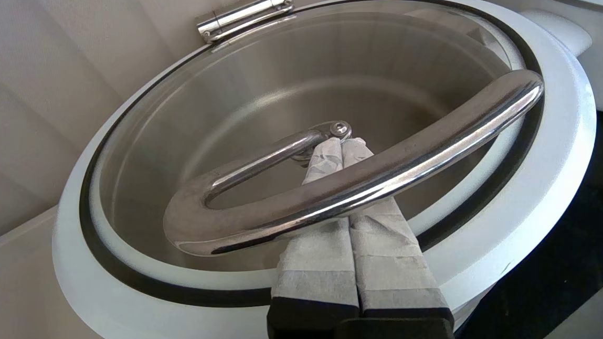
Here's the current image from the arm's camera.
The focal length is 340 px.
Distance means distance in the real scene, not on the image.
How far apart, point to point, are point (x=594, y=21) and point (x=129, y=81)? 46.9 centimetres
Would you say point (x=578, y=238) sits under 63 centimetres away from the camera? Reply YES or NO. YES
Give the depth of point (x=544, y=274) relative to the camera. 27.4 centimetres
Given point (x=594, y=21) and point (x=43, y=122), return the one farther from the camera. point (x=43, y=122)
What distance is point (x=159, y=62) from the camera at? 41.3 centimetres
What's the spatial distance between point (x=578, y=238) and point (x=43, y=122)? 55.8 centimetres
